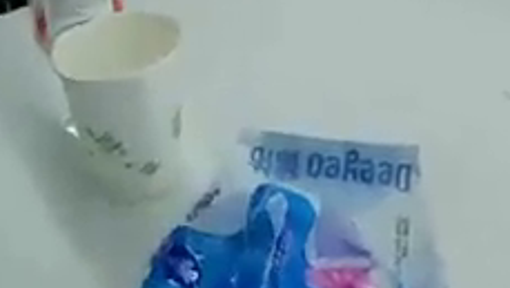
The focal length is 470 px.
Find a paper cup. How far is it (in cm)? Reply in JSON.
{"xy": [114, 59], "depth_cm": 23.2}
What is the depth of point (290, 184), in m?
0.254
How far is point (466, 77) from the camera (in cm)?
37.4
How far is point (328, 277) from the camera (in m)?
0.187
